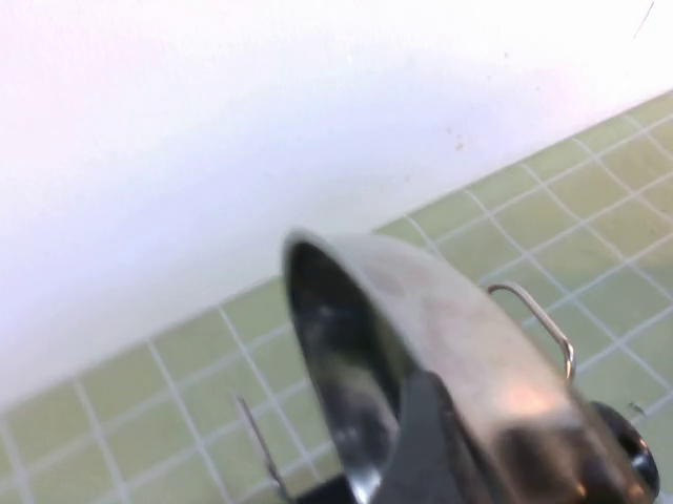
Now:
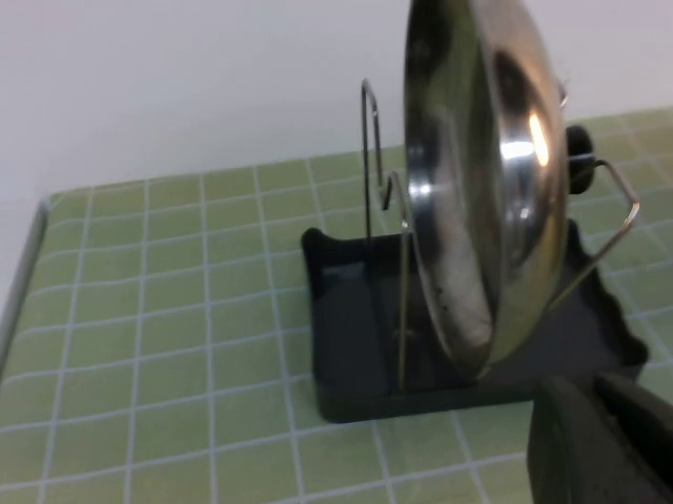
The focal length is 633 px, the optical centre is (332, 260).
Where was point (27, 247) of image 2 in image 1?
out of view
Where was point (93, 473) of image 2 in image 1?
out of view
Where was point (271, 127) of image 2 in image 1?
[108, 316]
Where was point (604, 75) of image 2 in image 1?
[505, 125]
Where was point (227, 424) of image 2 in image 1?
out of view
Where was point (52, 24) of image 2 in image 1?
out of view
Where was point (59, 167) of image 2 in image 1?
out of view
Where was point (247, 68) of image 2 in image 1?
[46, 270]
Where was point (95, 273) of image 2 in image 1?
out of view
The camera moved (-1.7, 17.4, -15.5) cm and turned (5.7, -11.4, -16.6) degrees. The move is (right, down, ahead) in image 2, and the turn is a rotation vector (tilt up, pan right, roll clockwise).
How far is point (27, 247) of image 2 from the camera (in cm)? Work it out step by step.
In image 1: out of view, so can't triangulate
Depth: about 56.1 cm
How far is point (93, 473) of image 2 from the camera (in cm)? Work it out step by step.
In image 1: out of view, so can't triangulate
Depth: about 38.7 cm
